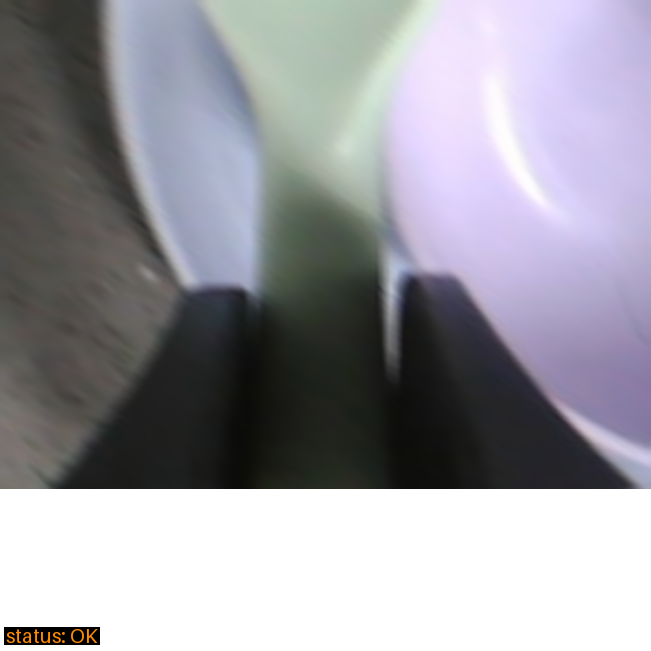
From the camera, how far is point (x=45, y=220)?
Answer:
0.244 metres
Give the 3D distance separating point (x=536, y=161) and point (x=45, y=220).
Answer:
0.098 metres
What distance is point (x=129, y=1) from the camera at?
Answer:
0.217 metres
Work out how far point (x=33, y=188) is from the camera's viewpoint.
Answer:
0.244 metres
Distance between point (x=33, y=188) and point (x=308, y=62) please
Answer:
0.130 metres
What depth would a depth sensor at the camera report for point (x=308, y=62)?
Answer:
0.127 metres
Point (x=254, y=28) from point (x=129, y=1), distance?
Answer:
0.095 metres
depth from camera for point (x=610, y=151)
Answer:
0.238 metres
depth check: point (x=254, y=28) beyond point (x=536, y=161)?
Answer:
no
